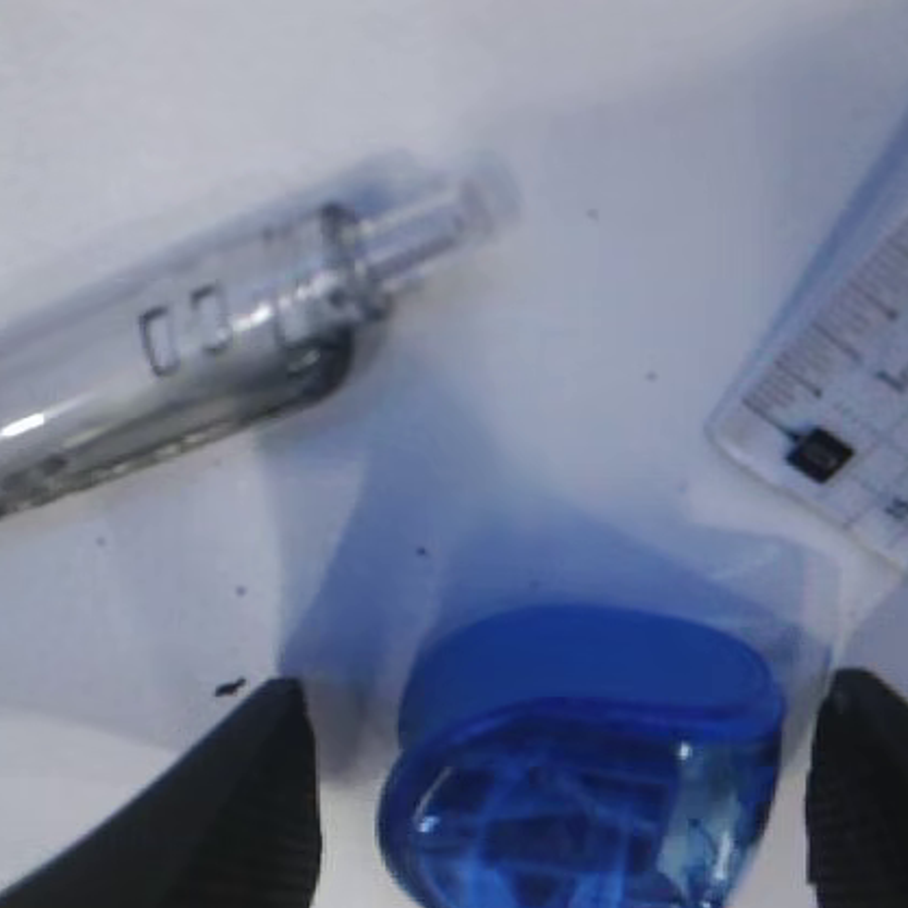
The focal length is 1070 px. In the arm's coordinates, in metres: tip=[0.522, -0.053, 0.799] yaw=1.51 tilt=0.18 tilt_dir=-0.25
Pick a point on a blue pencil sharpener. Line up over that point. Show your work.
Blue pencil sharpener: at (575, 808)
Going straight down, the gripper lands at: (558, 705)
Offset right in the image: about 0.002 m
Offset up in the image: about 0.003 m
Image right, in the arm's axes = (cos(yaw), sin(yaw)) = (cos(1.51), sin(1.51)) = (0.061, 0.998)
Image up, in the arm's axes = (-sin(yaw), cos(yaw)) = (-0.998, 0.061)
Move = offset right * image right + offset up * image up = 0.002 * (0.061, 0.998) + 0.003 * (-0.998, 0.061) = (-0.003, 0.002) m
Goal = tip + move = (0.522, -0.053) + (-0.003, 0.002) = (0.519, -0.051) m
Length of the move = sqrt((-0.003)^2 + 0.002^2) = 0.004 m
Already lined up (within 0.02 m)? 0.004 < 0.02, so yes
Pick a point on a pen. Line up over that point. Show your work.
Pen: at (175, 382)
Going straight down, the gripper lands at: (558, 705)
Offset right in the image: about -0.034 m
Offset up in the image: about 0.044 m
Image right, in the arm's axes = (cos(yaw), sin(yaw)) = (cos(1.51), sin(1.51)) = (0.061, 0.998)
Image up, in the arm's axes = (-sin(yaw), cos(yaw)) = (-0.998, 0.061)
Move = offset right * image right + offset up * image up = -0.034 * (0.061, 0.998) + 0.044 * (-0.998, 0.061) = (-0.046, -0.031) m
Goal = tip + move = (0.522, -0.053) + (-0.046, -0.031) = (0.476, -0.084) m
Length of the move = sqrt((-0.046)^2 + (-0.031)^2) = 0.055 m
Already lined up (within 0.02 m)? 0.055 >= 0.02, so no
